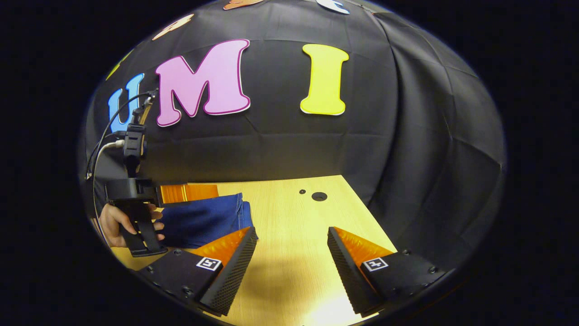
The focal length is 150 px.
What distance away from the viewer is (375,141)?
1.625 feet

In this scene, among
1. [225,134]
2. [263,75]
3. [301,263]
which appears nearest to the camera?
[301,263]

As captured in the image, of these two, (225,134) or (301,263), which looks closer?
(301,263)

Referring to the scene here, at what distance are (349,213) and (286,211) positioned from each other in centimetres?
19.7

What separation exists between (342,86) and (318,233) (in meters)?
0.495

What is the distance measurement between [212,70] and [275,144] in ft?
1.176

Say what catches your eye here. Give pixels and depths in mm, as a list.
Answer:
- wooden table (294, 227): 371 mm

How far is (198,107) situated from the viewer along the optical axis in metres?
0.362

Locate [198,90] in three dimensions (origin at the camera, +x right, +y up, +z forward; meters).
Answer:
(-0.290, 0.272, 0.325)

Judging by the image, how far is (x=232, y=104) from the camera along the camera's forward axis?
1.237 ft

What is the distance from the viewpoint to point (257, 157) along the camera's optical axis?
51.9cm

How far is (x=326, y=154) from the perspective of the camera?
0.529 metres

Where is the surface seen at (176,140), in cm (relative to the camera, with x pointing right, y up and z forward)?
(-43.4, 11.3, 41.8)

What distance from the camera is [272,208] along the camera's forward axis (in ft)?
1.478

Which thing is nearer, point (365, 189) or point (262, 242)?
point (262, 242)

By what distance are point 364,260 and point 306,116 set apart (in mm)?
438

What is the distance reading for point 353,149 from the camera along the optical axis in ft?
1.691

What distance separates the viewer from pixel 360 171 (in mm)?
580
